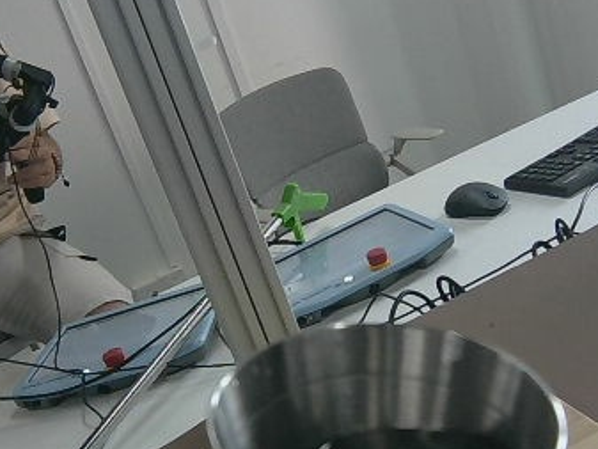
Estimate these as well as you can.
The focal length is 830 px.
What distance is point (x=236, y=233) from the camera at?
Looks like 69.3cm.
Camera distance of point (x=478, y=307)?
Looks like 77.6cm.
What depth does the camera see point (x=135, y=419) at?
The depth is 103.1cm.
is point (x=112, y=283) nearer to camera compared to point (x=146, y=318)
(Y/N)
N
